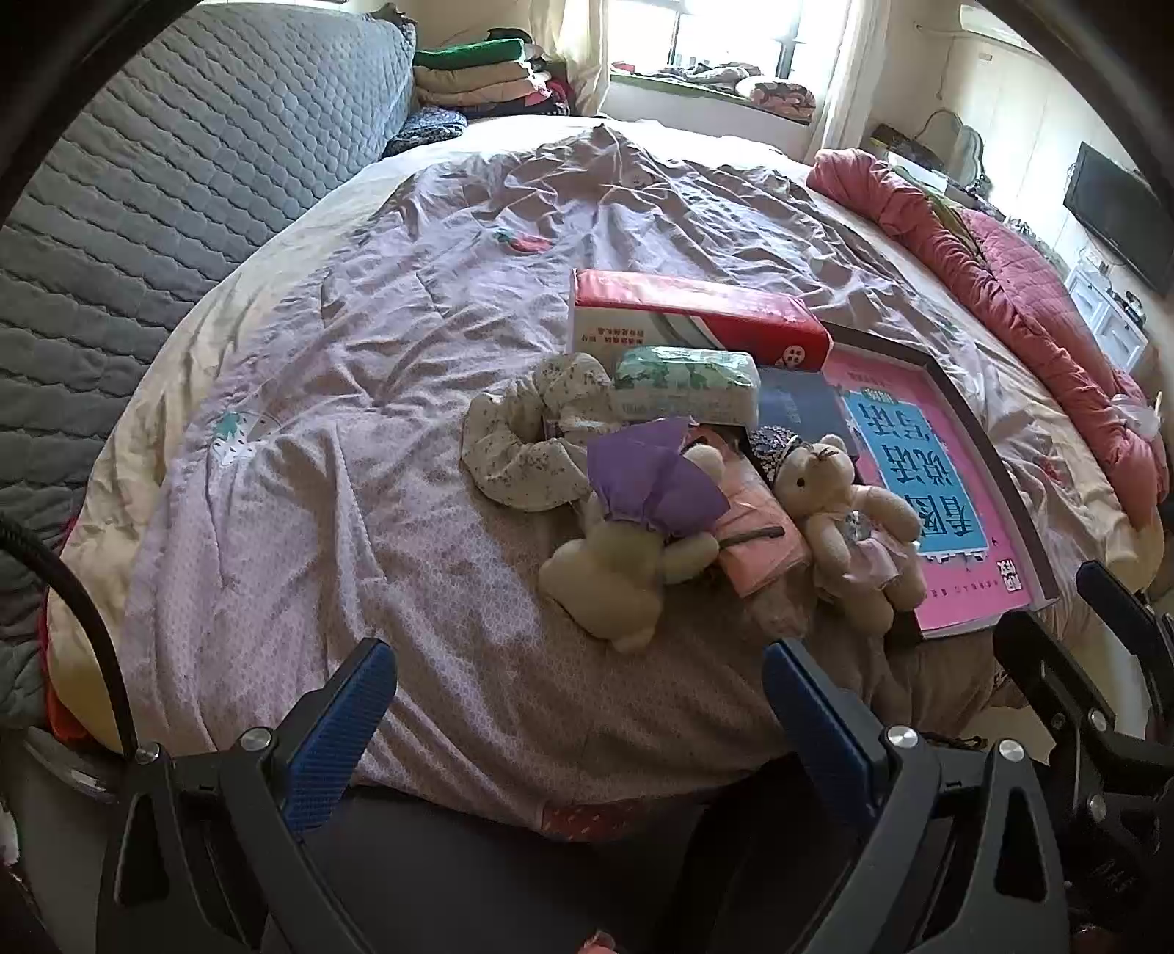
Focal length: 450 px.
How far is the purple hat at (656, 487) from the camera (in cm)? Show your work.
True size: about 5.2 cm
Endpoints: (630, 426), (678, 537)
Apparent size = sqrt((678 - 630)^2 + (537 - 426)^2) = 121 px
Depth = focal length * true size / apparent size = 450 * 5.2 / 121 = 19.3 cm
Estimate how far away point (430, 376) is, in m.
0.311
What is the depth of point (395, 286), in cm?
38.1
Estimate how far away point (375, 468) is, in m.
0.251
